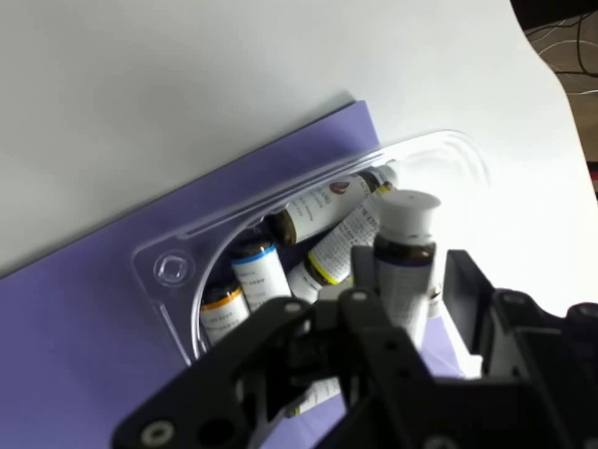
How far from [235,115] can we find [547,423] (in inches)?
7.93

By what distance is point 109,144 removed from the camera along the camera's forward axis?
21.6cm

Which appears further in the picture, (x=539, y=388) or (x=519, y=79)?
(x=519, y=79)

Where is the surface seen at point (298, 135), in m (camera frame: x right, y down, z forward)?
(0.000, -0.050, 0.254)

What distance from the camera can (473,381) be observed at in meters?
0.094

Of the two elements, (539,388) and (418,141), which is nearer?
(539,388)

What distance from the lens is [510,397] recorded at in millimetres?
89

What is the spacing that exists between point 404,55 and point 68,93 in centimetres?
18.6

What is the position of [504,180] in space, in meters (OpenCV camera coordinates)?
(0.152, -0.032, 0.328)

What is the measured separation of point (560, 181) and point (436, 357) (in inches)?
6.93

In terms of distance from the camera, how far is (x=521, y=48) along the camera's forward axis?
12.53 inches

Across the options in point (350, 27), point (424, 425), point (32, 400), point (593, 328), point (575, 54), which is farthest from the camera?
point (575, 54)

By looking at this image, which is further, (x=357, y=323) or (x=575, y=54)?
(x=575, y=54)

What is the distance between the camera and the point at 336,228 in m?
0.250

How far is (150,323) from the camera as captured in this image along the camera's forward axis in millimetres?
232

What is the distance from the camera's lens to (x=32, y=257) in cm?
20.9

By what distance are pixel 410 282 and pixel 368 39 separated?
154 mm

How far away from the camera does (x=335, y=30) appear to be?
25.7cm

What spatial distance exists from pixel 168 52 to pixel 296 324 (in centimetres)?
16.4

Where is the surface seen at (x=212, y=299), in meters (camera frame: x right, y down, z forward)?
(-0.043, 0.037, 0.230)

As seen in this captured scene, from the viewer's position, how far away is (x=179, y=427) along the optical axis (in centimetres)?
8.2

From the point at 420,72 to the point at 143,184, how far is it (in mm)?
179

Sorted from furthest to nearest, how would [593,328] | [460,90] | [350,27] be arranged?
[460,90]
[350,27]
[593,328]
